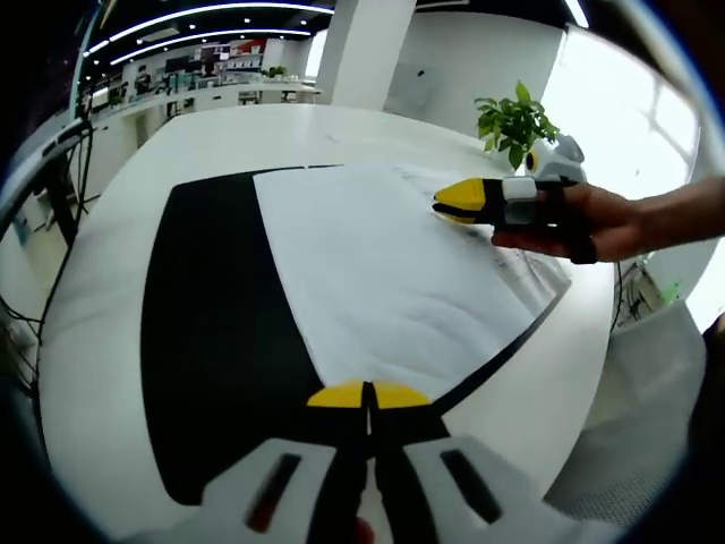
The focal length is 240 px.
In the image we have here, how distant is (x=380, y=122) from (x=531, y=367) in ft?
2.687

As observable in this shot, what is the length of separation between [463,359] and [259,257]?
0.166m

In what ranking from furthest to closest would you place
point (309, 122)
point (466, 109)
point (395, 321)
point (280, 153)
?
1. point (466, 109)
2. point (309, 122)
3. point (280, 153)
4. point (395, 321)

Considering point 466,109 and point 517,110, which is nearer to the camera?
point 517,110

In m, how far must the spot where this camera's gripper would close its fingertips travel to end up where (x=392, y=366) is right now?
0.022

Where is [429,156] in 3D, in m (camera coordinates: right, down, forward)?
(0.151, -0.269, 0.498)

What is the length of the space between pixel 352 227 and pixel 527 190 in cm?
17.0

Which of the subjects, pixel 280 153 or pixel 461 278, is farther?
pixel 280 153

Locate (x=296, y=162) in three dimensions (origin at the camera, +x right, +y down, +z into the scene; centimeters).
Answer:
(-10.0, -15.9, 31.1)

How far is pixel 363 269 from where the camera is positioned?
184mm

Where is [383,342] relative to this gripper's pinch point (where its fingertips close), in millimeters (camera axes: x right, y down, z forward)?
(8, -15, 28)

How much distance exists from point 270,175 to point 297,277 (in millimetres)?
177

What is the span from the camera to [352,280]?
0.174 metres

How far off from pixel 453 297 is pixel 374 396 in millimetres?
112

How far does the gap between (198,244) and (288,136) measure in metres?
0.346

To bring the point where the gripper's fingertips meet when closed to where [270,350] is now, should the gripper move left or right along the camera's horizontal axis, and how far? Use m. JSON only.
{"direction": "left", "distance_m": 0.058}

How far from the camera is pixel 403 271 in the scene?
0.624 feet

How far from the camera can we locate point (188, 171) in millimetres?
248

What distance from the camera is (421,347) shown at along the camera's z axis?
14.6cm

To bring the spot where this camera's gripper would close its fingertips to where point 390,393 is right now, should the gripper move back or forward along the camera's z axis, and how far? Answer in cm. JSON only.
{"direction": "back", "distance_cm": 1.8}

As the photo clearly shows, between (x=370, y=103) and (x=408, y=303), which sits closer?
(x=408, y=303)

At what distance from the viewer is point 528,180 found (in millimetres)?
173

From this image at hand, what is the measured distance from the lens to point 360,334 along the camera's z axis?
0.474ft

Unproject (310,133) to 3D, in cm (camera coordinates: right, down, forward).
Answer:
(-11.7, -30.1, 44.6)

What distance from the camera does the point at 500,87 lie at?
172.0 cm

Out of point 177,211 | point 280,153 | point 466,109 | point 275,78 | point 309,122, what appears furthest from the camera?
point 275,78

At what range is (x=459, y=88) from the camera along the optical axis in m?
2.099
